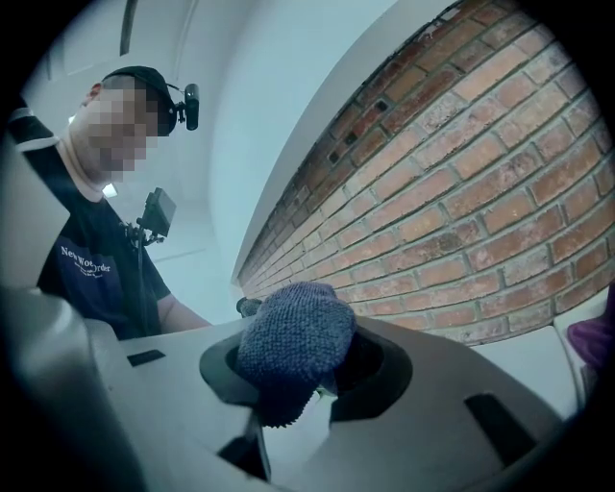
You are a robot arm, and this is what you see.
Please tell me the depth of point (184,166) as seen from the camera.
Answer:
66.1 in.
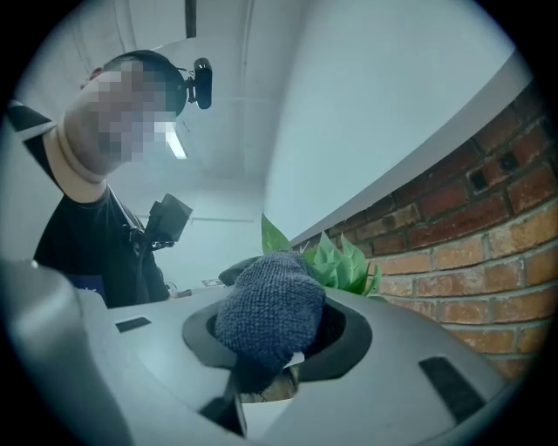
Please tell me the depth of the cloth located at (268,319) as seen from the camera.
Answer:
2.4 in.
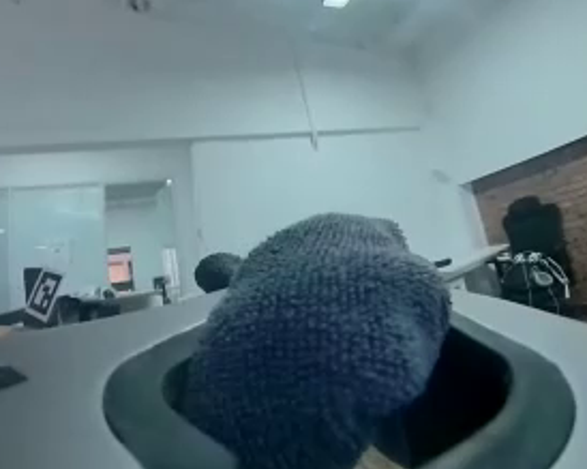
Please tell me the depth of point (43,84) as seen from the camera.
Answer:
90.2 in.
